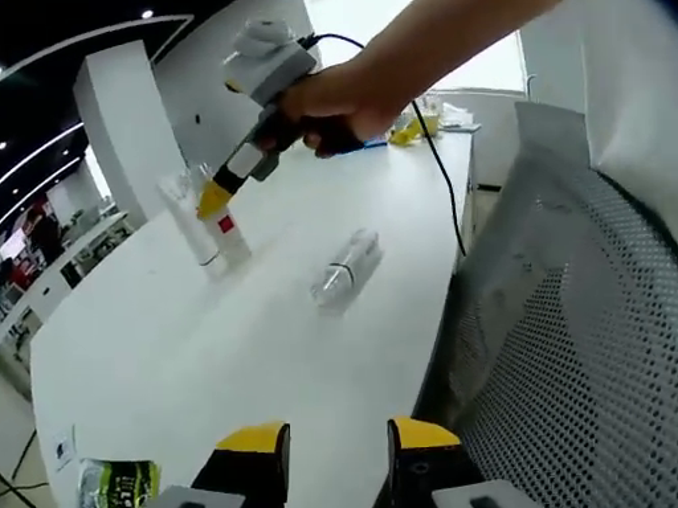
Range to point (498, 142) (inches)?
73.6 inches
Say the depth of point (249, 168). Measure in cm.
22.2 centimetres
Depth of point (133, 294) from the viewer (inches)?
18.3 inches
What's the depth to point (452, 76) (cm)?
190.1 centimetres
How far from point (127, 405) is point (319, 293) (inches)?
10.9 inches
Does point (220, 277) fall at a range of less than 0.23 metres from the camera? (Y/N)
N
